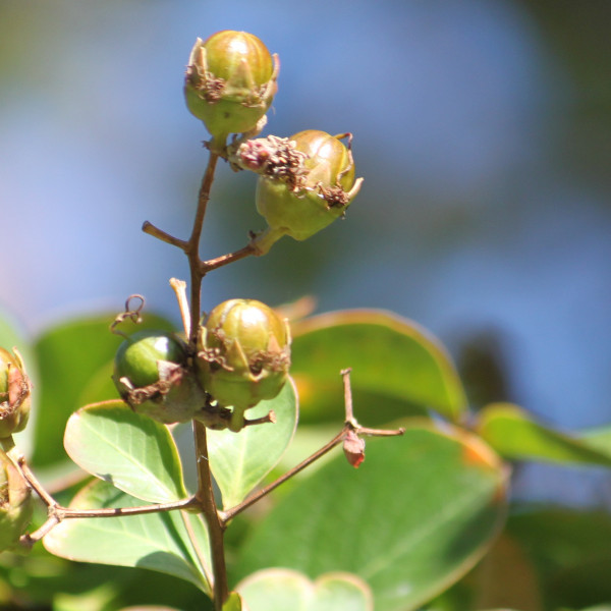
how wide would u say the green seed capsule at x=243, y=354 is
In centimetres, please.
0.9 centimetres.
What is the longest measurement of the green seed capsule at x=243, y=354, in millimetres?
13 millimetres.
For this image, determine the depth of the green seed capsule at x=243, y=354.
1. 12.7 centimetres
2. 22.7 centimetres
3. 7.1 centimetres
1
